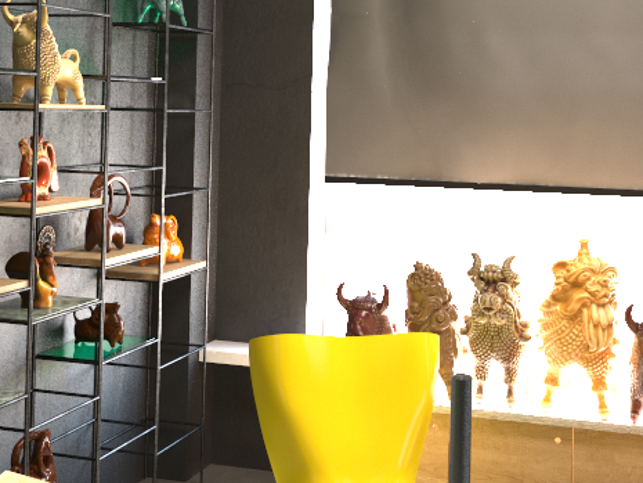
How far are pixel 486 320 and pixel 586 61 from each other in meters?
1.22

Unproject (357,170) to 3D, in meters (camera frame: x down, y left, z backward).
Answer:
(-0.31, -0.16, -5.41)

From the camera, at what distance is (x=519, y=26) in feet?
16.9

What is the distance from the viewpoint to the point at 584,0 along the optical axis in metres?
5.06

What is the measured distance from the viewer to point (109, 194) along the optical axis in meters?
4.71

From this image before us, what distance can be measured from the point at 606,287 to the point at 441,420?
0.82m

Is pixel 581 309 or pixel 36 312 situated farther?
pixel 581 309

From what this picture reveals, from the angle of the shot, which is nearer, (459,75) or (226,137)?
(459,75)

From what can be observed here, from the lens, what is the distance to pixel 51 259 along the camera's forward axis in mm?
4185

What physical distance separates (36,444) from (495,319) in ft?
5.59

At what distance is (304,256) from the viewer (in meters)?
5.52

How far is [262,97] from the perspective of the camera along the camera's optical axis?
550 centimetres

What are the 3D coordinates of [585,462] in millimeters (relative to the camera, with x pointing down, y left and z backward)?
(793, -958, -4646)

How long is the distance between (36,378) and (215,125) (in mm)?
1539

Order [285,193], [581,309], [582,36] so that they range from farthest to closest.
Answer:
[285,193]
[582,36]
[581,309]

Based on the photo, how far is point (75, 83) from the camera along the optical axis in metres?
4.16

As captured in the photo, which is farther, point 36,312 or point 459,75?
point 459,75

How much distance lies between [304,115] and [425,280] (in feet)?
3.69

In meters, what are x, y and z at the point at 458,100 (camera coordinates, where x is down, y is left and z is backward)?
(-0.60, -0.58, -5.22)

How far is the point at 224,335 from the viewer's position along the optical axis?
5.67m

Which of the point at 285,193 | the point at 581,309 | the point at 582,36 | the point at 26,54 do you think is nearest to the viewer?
the point at 26,54

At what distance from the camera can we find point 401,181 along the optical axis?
536 cm

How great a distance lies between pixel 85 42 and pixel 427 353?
1758 mm
